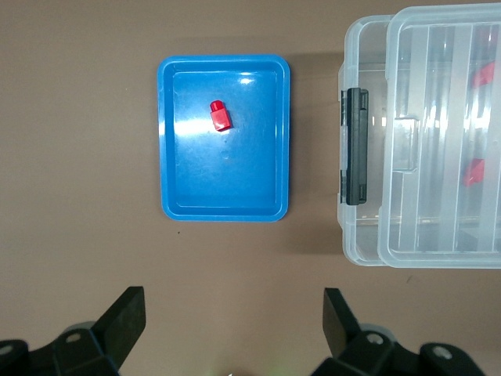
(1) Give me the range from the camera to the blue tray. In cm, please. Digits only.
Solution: 62.8
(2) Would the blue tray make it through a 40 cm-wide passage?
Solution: Yep.
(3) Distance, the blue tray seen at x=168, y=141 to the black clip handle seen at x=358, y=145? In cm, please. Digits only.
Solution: 37.7
